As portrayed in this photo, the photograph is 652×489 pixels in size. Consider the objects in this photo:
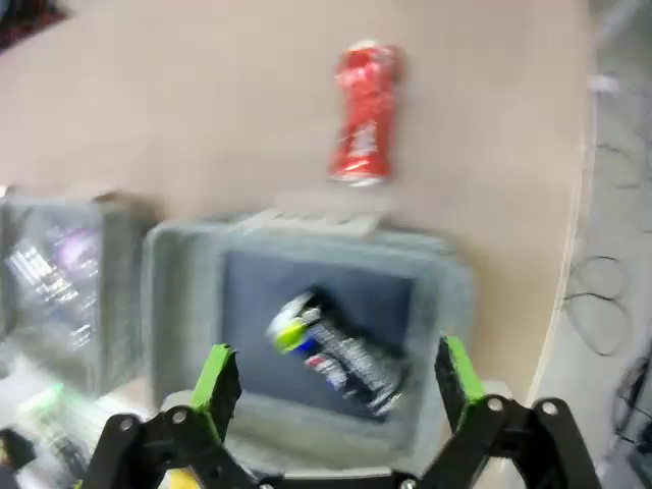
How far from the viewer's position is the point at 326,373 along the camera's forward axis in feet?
1.067

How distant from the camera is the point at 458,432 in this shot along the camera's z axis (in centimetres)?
8.4

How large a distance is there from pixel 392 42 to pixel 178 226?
0.272 metres

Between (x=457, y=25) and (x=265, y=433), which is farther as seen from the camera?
(x=265, y=433)

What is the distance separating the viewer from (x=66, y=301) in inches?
18.28

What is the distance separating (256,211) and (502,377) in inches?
12.13

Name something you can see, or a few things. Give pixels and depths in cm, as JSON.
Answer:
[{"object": "red can", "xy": [365, 111], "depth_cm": 29.9}, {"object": "basket", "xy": [182, 296], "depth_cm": 37.9}, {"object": "dark can", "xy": [337, 350], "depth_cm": 32.0}]

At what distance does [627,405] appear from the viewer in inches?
40.03

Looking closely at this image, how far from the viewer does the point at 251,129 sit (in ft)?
1.223

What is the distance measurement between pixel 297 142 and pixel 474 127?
17.4cm

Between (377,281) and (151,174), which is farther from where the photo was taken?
(151,174)

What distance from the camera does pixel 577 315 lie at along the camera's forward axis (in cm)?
106.2

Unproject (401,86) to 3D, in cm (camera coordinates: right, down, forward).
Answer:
(7.3, -16.0, 32.6)

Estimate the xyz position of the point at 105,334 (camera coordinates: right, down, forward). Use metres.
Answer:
(-0.230, 0.086, 0.329)

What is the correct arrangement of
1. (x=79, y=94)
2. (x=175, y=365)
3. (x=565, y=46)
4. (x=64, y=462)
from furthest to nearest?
(x=64, y=462) > (x=79, y=94) > (x=175, y=365) > (x=565, y=46)

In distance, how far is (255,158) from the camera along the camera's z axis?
0.375 metres

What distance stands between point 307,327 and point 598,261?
1.186 m

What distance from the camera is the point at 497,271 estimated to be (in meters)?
0.323
